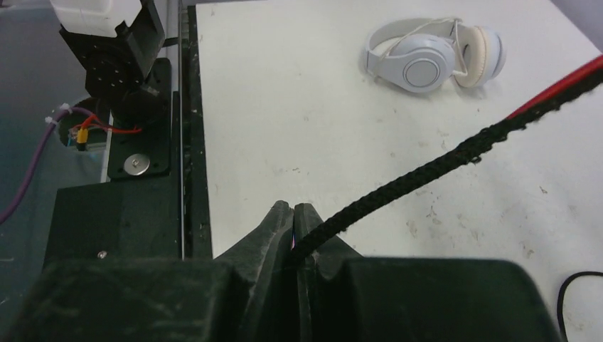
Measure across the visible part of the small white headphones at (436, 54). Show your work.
True size ~ 19.4 cm
Edges: (365, 56), (505, 53)
Apparent size = sqrt((505 - 365)**2 + (56 - 53)**2) = 140 px
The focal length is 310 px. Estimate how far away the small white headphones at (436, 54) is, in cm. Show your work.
Distance = focal length * true size / apparent size = 310 * 19.4 / 140 = 43.0 cm
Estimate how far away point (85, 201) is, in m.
0.342
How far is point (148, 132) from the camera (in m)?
0.390
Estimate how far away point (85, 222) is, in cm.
33.0
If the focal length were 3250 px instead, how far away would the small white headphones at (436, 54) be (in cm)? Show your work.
Distance = focal length * true size / apparent size = 3250 * 19.4 / 140 = 450.4 cm
